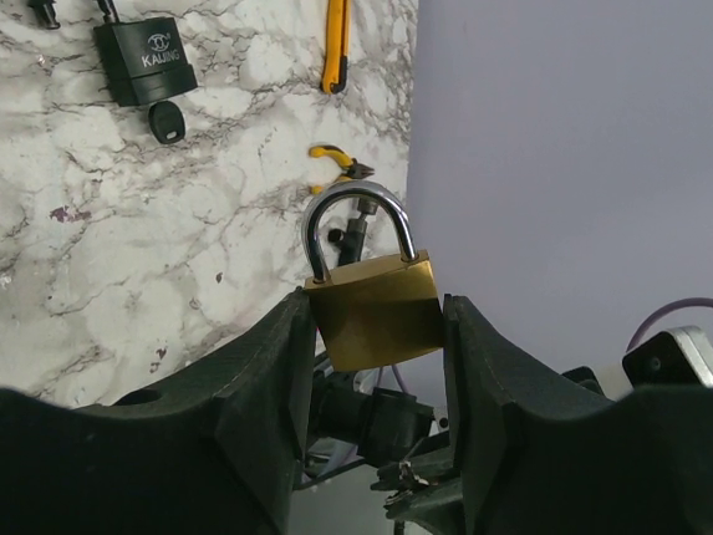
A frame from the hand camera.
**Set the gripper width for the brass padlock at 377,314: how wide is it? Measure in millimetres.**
Approx. 36 millimetres

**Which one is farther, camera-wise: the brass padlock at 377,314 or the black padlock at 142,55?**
The black padlock

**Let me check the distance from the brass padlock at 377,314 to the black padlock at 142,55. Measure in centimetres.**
Approx. 25.9 centimetres

